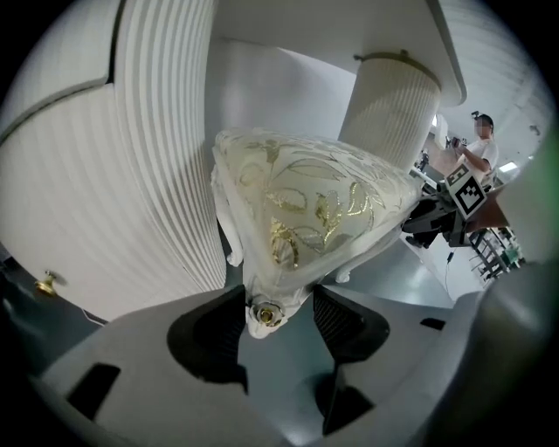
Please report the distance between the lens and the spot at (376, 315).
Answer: Approx. 4.6 centimetres.
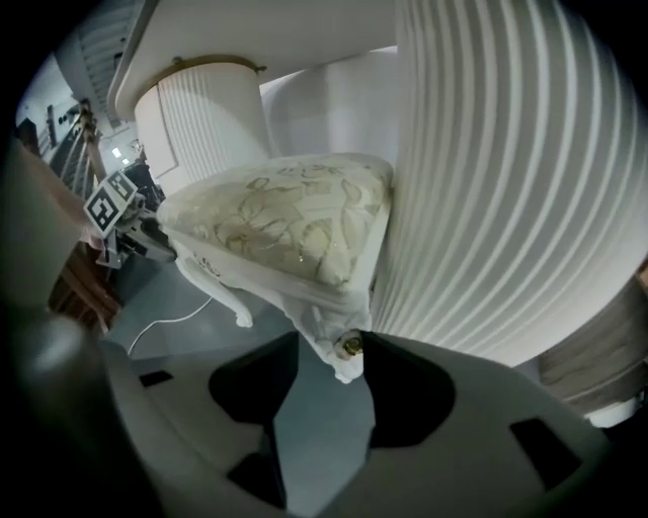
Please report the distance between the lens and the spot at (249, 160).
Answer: Approx. 40.4 centimetres.
